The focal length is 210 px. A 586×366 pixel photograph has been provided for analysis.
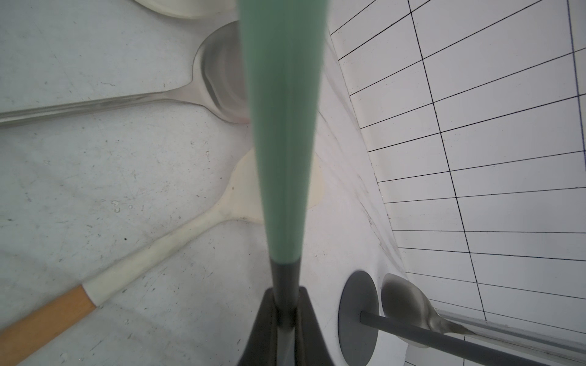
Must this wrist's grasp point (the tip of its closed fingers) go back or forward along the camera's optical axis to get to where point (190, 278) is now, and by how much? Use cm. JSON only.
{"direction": "forward", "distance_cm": 8.5}

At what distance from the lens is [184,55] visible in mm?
200

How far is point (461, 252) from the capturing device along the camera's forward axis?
1.540 ft

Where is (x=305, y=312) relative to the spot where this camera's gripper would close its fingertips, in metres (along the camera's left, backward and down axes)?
(-0.007, 0.020, -0.006)

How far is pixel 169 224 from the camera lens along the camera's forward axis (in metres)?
0.174

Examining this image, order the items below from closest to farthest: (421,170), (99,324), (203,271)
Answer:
(99,324)
(203,271)
(421,170)

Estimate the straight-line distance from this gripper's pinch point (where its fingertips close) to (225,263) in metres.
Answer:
0.126

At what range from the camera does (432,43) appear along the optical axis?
1.195ft

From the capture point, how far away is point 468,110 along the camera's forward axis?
1.215 feet

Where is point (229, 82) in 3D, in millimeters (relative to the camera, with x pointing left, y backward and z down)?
(56, -210, -96)

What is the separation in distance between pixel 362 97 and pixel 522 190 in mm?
333

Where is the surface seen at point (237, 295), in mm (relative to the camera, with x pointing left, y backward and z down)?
(48, -209, 107)

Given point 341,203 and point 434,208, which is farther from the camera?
point 434,208

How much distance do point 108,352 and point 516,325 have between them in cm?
74.2

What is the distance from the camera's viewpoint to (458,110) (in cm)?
37.7

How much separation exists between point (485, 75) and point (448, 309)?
1.744 ft

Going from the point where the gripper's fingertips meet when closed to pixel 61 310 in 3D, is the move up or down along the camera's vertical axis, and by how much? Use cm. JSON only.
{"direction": "down", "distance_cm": 1.9}

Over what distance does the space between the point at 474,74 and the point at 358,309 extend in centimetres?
42.2

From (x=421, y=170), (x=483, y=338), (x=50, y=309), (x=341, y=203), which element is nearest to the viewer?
(x=50, y=309)

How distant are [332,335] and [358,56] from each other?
492 millimetres

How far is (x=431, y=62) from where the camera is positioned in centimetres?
37.5

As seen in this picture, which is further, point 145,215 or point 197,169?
point 197,169

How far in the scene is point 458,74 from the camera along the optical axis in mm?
359

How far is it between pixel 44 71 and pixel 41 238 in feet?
0.332

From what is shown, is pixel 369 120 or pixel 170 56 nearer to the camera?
pixel 170 56

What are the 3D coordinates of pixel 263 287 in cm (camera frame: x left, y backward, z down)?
(2.4, -23.1, 11.0)

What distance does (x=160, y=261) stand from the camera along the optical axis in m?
0.166
